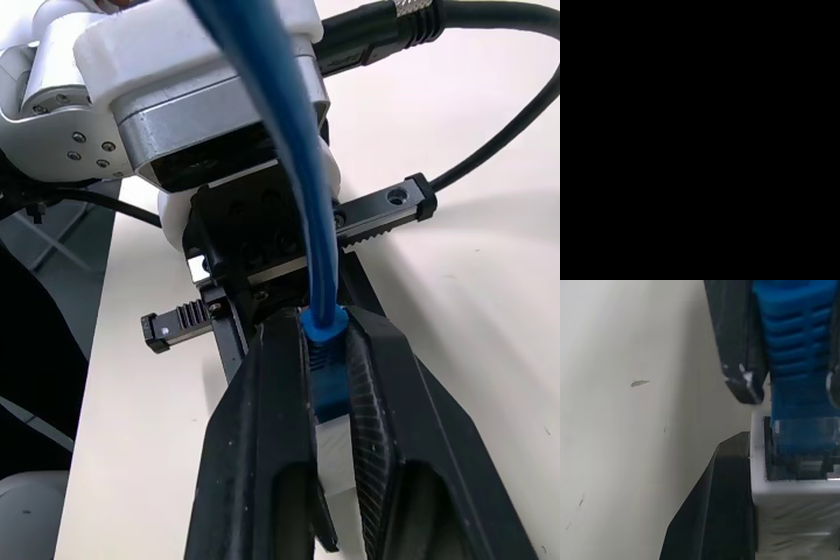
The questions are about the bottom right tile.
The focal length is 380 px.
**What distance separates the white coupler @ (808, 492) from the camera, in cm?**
around 6.3 centimetres

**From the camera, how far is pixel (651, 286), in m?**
around 0.184 metres

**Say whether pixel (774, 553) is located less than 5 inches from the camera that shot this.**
yes

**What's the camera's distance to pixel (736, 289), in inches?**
around 2.3 inches

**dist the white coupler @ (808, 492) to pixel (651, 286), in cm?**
around 14.9 centimetres

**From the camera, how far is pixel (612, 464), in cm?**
around 12.5 centimetres

